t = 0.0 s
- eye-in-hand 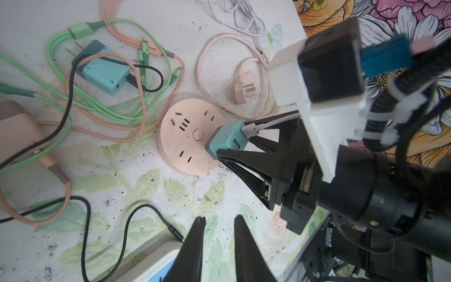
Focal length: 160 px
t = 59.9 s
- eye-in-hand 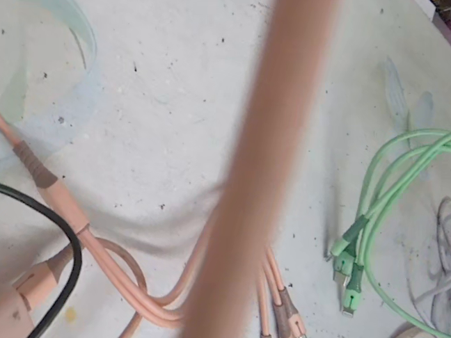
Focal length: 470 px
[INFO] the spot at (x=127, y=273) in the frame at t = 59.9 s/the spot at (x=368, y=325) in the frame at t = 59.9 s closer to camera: the spot at (x=127, y=273) in the frame at t = 59.9 s
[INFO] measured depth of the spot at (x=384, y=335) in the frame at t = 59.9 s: 441 mm
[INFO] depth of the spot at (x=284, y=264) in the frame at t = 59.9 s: 330 mm
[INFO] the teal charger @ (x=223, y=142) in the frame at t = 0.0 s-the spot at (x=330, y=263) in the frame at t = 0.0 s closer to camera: the teal charger @ (x=223, y=142) in the frame at t = 0.0 s
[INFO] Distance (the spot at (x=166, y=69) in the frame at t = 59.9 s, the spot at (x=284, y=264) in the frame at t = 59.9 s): 148 mm
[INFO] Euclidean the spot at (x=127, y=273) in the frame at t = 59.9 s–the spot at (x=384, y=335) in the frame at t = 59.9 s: 291 mm
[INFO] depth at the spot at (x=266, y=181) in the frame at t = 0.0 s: 135 mm
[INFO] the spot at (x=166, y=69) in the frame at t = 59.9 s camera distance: 244 mm
